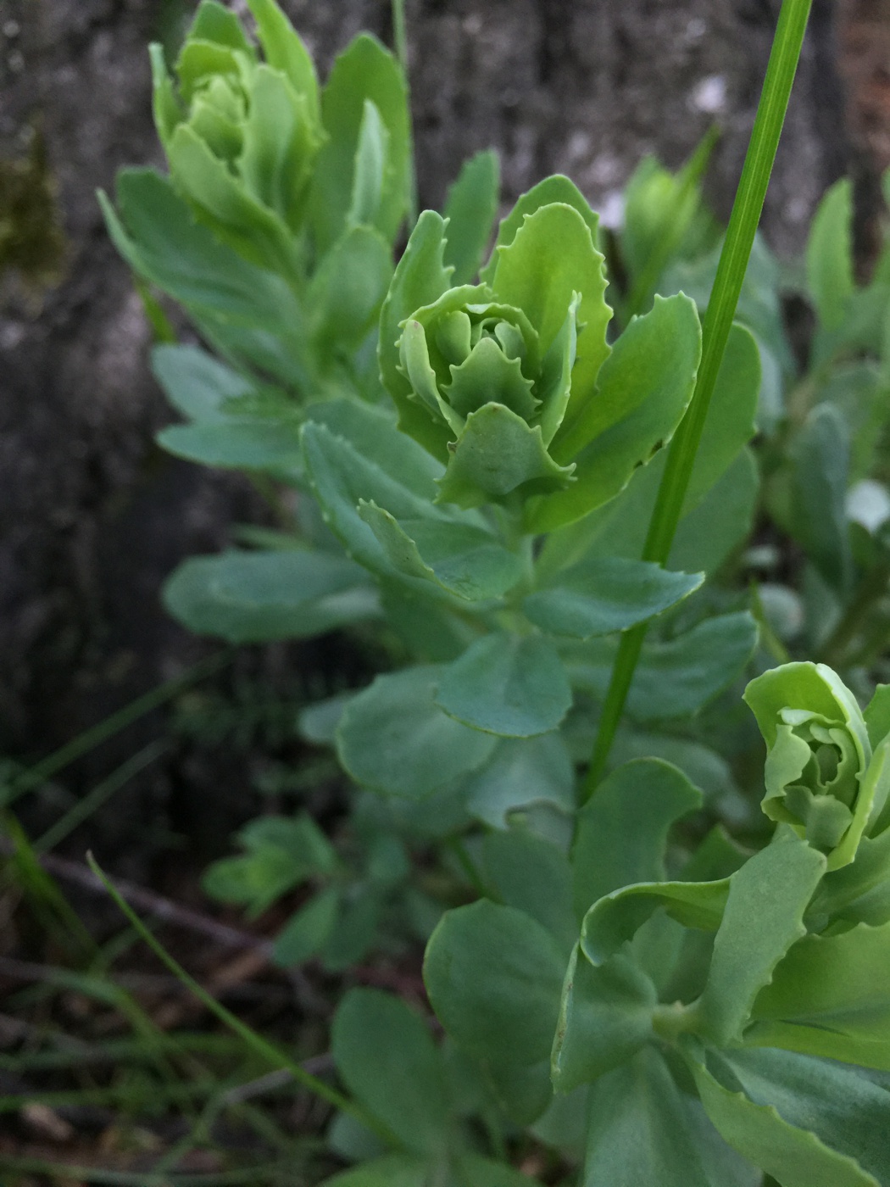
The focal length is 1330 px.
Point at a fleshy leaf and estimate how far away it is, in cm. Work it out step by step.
Pixel: (401, 305)
Endpoints: (411, 436), (425, 210)
Span in the image = sqrt((425 - 411)^2 + (436 - 210)^2) = 226 px
True span ≈ 3.3 cm
Depth = focal length * true span / span in the image = 1330 * 3.3 / 226 = 19.4 cm
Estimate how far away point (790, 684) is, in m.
0.179
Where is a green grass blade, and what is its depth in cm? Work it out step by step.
Pixel: (241, 1027)
Endpoints: (86, 858), (397, 1145)
Span in the image = sqrt((397 - 86)^2 + (1145 - 858)^2) = 423 px
True span ≈ 7.2 cm
Depth = focal length * true span / span in the image = 1330 * 7.2 / 423 = 22.6 cm
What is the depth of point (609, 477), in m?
0.207
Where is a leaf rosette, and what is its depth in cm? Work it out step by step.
Pixel: (498, 349)
Endpoints: (465, 506), (542, 183)
Span in the image = sqrt((542 - 465)^2 + (506 - 183)^2) = 332 px
True span ≈ 4.8 cm
Depth = focal length * true span / span in the image = 1330 * 4.8 / 332 = 19.2 cm
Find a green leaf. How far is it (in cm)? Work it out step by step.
Pixel: (708, 482)
Endpoints: (551, 570), (759, 368)
Span in the image = sqrt((759 - 551)^2 + (570 - 368)^2) = 290 px
True span ≈ 5.2 cm
Depth = focal length * true span / span in the image = 1330 * 5.2 / 290 = 23.8 cm
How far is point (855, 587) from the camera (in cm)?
29.9
